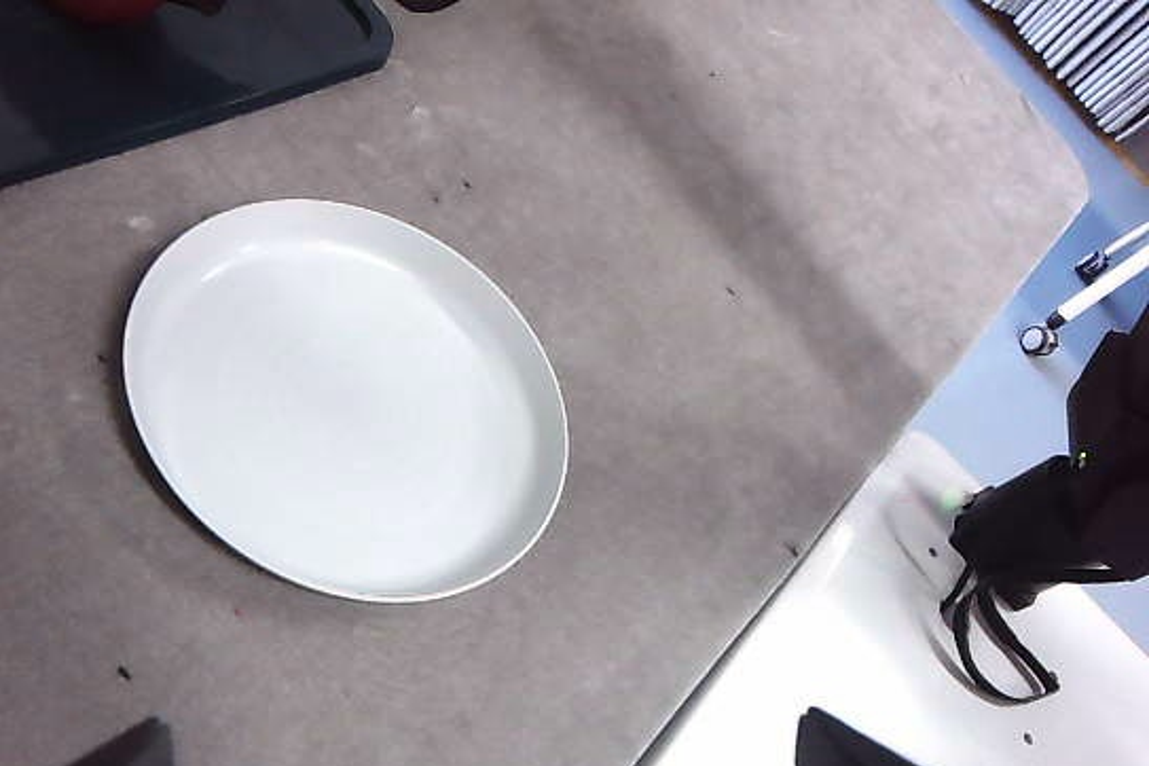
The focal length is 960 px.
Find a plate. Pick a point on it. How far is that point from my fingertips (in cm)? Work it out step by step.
Where the fingertips would meet: at (495, 739), depth ≈ 12.3 cm
Plate: at (341, 396), depth ≈ 40.4 cm
Forward = object depth - fingertip depth = 40.4 - 12.3 = 28.1 cm
Right of the fingertips ≈ -6.3 cm
Down from the fingertips ≈ -7.7 cm
Straight-line distance = √(forward² + right² + down²) = √(28.1² + (-6.3)² + (-7.7)²) = 29.8 cm
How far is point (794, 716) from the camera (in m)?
0.45
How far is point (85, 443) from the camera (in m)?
0.35
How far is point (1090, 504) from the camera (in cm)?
46.6
